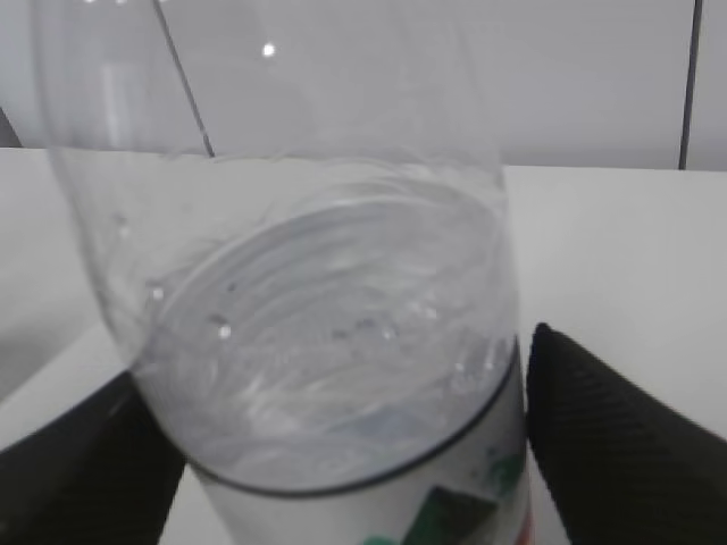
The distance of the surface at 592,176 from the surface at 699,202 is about 68 millimeters.
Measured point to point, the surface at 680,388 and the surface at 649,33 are 219 millimeters apart.
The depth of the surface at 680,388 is 224 millimeters.
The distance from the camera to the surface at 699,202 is 323 millimeters.
